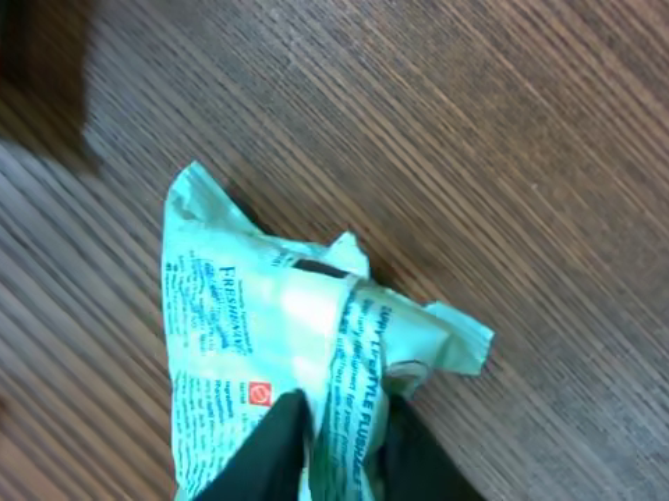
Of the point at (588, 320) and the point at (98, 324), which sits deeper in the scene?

The point at (98, 324)

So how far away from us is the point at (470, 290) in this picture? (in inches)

4.5 inches

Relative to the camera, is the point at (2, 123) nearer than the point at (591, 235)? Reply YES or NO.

NO

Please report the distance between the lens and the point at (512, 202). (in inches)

4.3 inches

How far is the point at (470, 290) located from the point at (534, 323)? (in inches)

0.7 inches

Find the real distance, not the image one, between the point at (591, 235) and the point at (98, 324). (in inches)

5.5 inches

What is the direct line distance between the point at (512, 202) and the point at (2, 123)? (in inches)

5.6 inches

